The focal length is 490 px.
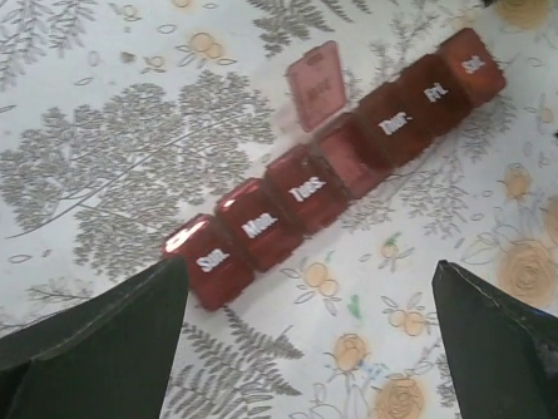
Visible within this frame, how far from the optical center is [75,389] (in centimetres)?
8.8

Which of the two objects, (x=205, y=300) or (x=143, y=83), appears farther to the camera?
(x=143, y=83)

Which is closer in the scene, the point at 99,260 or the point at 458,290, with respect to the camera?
the point at 458,290

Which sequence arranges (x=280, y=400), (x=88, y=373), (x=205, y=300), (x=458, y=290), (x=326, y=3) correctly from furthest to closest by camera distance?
1. (x=326, y=3)
2. (x=280, y=400)
3. (x=205, y=300)
4. (x=458, y=290)
5. (x=88, y=373)

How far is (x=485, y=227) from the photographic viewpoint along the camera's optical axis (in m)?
0.273

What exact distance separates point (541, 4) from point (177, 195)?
24.9cm

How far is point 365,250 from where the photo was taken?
259 millimetres

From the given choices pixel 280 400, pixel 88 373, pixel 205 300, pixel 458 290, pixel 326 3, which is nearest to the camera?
pixel 88 373

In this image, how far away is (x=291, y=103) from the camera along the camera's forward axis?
10.21 inches

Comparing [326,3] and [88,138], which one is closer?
[88,138]

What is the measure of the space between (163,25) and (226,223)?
0.108 m

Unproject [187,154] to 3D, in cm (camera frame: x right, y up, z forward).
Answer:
(-4.5, 2.7, 24.7)

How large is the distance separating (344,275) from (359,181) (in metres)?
0.050

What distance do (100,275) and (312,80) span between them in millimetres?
133

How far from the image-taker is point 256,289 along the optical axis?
0.247 m

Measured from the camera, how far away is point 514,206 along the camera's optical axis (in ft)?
0.909

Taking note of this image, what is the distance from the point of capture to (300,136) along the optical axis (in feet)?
0.847

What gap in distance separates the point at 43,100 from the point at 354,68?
0.513 ft

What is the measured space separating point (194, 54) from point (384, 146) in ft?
0.348

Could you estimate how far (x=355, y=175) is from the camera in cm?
24.2

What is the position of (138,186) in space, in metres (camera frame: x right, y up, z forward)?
(-0.067, 0.011, 0.242)

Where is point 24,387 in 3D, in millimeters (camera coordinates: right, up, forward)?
(-37, -26, 73)

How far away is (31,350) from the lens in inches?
3.33
